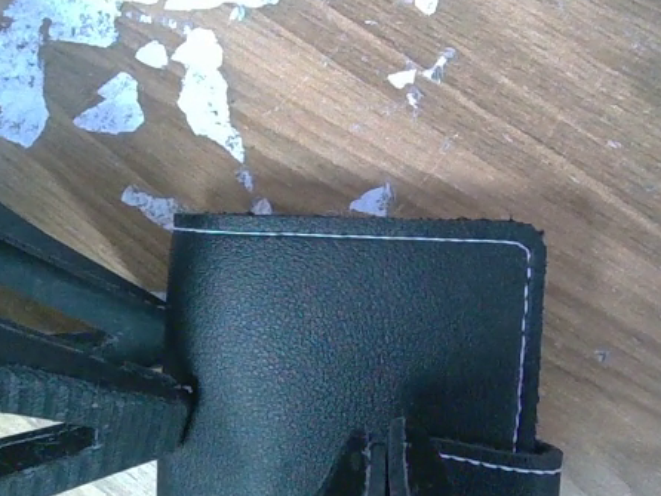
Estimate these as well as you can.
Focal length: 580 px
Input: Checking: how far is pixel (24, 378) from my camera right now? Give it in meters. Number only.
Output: 0.092
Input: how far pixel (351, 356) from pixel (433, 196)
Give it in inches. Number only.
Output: 1.5
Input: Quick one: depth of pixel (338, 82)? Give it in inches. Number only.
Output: 4.9
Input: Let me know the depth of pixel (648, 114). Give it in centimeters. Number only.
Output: 10.6
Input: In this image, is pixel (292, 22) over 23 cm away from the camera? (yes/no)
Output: No.
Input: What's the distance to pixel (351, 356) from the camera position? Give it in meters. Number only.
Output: 0.104
